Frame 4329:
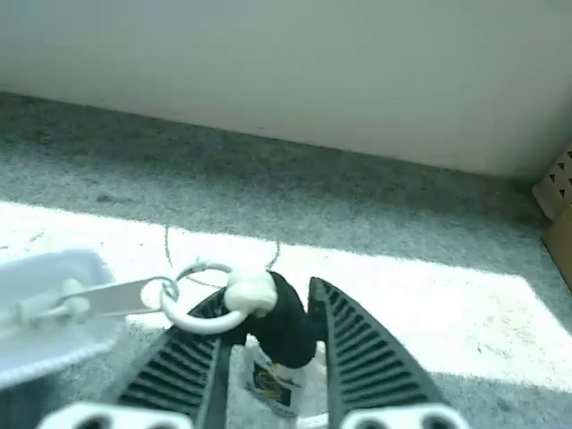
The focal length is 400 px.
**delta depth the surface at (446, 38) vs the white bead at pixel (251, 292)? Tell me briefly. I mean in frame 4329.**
267 mm more distance.

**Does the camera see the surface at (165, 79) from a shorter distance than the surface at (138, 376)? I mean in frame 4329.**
No.

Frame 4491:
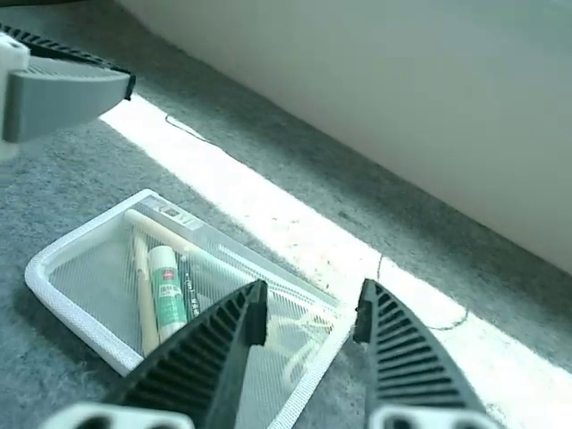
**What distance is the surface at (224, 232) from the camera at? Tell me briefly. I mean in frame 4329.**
About 338 mm.

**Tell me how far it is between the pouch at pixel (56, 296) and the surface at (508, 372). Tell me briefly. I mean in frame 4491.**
About 351 mm, straight-line.

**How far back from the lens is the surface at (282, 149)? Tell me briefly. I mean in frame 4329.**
Looks like 432 mm.

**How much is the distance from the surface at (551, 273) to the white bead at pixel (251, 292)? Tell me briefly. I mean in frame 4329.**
About 365 mm apart.

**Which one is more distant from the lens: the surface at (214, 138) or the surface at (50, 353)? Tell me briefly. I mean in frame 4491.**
The surface at (214, 138) lies farther out.

